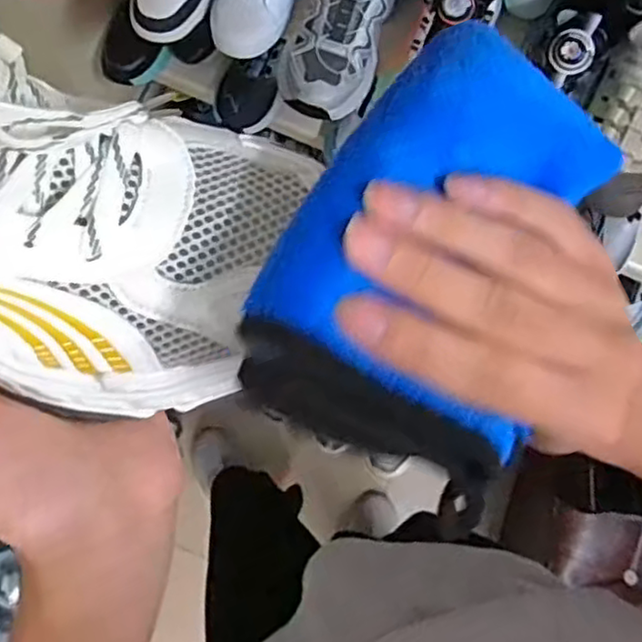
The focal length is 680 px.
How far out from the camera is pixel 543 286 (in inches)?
8.93

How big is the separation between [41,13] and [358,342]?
955 millimetres

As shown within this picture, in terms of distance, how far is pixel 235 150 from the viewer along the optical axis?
0.238m

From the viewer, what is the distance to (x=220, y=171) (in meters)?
0.233

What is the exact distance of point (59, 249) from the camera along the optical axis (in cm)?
21.3

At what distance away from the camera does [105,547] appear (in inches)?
10.06

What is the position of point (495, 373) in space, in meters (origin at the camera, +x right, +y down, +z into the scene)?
(0.055, 0.014, 0.220)

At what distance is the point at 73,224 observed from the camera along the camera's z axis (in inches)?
8.30

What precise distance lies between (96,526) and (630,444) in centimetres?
23.0

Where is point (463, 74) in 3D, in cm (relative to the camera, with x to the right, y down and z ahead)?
(4.9, -8.6, 22.2)

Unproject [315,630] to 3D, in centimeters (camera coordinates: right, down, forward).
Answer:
(-0.2, 21.5, 56.5)

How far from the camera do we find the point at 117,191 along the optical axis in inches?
8.48

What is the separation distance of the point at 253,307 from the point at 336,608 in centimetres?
42.7

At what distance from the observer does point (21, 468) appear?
23.2 centimetres

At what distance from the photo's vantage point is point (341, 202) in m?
0.203

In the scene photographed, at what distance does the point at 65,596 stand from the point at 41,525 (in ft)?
0.110
